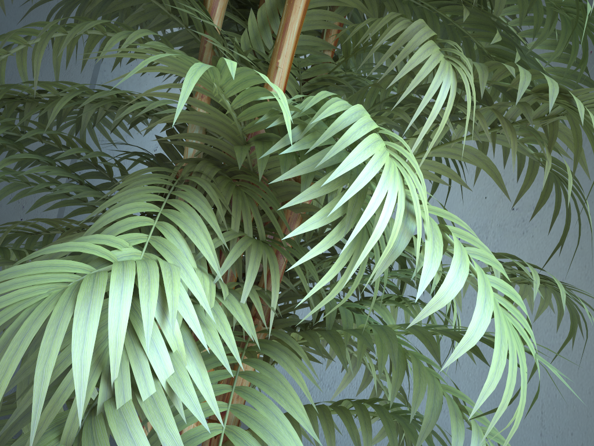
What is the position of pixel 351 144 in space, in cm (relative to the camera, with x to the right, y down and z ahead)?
(6, -8, 53)

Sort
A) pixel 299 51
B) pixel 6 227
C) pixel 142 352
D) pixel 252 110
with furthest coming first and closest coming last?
pixel 299 51
pixel 6 227
pixel 252 110
pixel 142 352

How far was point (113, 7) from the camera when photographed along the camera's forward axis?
701 mm

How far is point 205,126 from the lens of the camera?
533 mm

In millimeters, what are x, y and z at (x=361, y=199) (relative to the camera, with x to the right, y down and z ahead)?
(52, -19, 414)

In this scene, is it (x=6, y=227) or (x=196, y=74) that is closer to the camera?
(x=196, y=74)

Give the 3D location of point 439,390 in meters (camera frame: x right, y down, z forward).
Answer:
(0.13, 0.16, 0.48)

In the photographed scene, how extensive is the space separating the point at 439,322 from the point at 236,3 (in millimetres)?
1122

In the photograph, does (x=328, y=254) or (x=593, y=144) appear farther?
(x=328, y=254)

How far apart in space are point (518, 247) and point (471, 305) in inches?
8.5

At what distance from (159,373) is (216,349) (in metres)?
0.05

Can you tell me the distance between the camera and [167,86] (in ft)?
1.50

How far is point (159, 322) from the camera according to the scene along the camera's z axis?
334mm

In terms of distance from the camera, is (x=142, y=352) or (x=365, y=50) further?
(x=365, y=50)

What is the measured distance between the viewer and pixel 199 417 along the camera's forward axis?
1.02 ft

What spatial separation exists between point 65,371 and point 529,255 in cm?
141

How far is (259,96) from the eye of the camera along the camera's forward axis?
0.45 m

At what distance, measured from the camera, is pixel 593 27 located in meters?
0.59

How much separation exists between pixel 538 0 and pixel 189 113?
0.44m

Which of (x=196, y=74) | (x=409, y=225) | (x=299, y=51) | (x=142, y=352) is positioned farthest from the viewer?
(x=299, y=51)

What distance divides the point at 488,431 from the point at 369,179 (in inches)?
7.7

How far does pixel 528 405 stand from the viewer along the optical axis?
4.66 feet

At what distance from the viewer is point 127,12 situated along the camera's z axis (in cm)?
86
